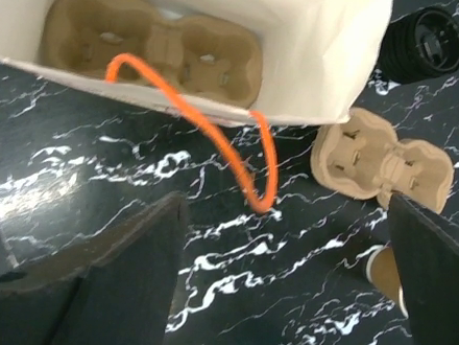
> If I flick the brown pulp cup carrier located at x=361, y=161 sideways toward whichever left-or-right border of the image is closest, does it go left or right?
right
> If the brown pulp cup carrier must end up exactly halfway across the photo, which way does it travel, right or left?
left
